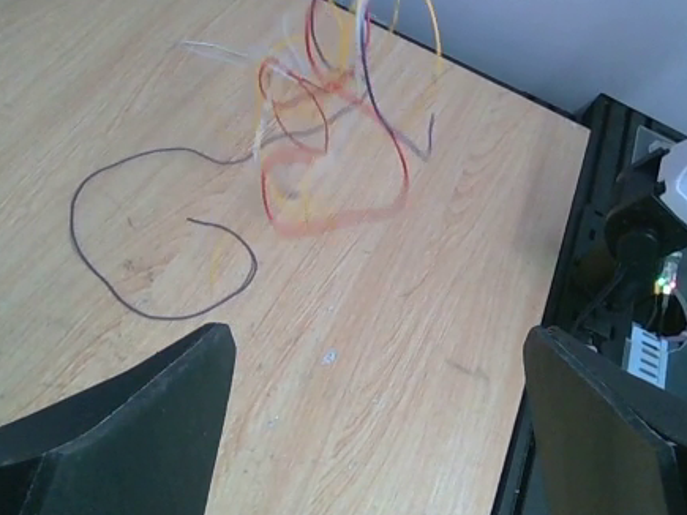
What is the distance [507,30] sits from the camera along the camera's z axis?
798 mm

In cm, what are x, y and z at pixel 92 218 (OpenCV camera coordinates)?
(-21.7, -3.3, 54.5)

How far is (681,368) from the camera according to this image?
591 mm

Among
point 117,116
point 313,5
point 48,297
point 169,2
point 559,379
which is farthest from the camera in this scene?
point 313,5

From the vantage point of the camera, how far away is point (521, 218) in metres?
0.659

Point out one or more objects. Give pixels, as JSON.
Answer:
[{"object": "wires", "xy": [345, 111]}]

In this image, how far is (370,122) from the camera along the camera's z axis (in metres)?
0.687

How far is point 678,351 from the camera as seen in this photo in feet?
1.977

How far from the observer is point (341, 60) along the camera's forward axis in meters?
0.734

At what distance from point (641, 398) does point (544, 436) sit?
0.036 metres

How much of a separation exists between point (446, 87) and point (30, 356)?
21.05 inches

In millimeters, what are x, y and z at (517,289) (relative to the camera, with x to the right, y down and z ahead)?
(172, 32, 605)

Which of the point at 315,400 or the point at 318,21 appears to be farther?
the point at 318,21

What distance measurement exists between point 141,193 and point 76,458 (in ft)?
1.719

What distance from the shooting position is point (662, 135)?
0.796 m

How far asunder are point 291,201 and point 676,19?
0.507 metres

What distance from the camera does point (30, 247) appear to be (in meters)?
0.517

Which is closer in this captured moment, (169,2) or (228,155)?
(228,155)
